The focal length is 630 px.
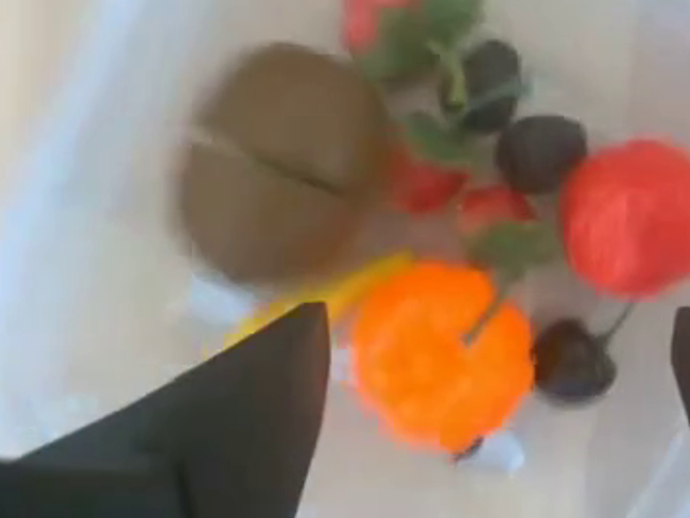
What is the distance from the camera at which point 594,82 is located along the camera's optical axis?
20.1cm

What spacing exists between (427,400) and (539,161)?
7.2 cm

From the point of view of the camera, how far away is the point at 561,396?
0.189 m

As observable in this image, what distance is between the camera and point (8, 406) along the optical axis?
0.772ft

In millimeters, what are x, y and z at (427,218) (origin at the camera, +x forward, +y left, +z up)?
(192, -26, 13)

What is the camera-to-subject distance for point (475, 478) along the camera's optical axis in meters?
0.211

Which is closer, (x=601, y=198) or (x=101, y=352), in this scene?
(x=601, y=198)

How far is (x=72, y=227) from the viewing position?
0.229 m

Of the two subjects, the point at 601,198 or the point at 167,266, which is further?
the point at 167,266

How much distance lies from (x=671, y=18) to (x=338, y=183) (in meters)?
0.132

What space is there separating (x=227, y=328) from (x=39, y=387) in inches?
2.69

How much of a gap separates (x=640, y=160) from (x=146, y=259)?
0.162 metres

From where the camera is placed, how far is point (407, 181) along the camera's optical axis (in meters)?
0.176

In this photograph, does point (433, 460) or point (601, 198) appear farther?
point (433, 460)

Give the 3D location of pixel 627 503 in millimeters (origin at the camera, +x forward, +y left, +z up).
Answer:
(204, -96, -84)

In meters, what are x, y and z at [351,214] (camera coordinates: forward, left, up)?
(0.170, -0.002, 0.012)

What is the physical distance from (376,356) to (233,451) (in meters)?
0.102

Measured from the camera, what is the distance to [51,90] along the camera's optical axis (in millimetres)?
227

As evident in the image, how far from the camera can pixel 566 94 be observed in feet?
0.662

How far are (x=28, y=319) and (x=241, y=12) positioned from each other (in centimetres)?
12.7

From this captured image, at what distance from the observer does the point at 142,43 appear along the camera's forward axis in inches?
8.73
